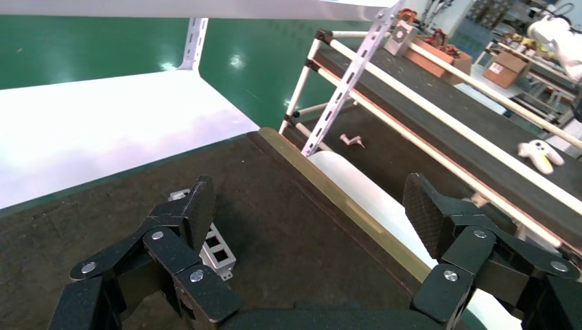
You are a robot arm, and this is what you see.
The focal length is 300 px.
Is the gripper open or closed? Open
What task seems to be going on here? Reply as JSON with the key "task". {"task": "reaching toward a grey part on a dark shelf, probably to pick it up"}
Report the depth value at the surface at [103, 118]. Use meters. 0.513 m.
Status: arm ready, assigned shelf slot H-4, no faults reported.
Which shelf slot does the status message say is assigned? H-4
The container at [217, 249] is how far from the camera (meters)? 0.360 m.
Compare the depth of the surface at [311, 232] and the surface at [49, 208]. Which is farther? The surface at [311, 232].
Next: the surface at [435, 313] or the surface at [118, 265], which is closer to the camera? The surface at [435, 313].
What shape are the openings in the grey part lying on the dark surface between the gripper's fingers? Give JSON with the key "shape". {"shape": "roughly square"}
